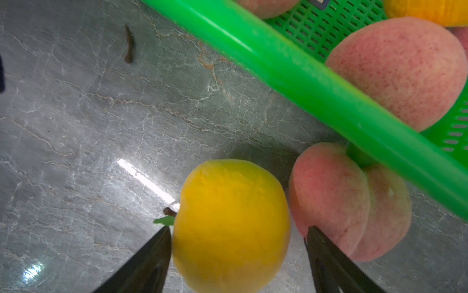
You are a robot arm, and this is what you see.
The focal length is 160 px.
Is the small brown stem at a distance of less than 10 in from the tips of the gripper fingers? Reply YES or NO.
YES.

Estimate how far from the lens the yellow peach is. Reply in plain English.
Estimated at 3 in.

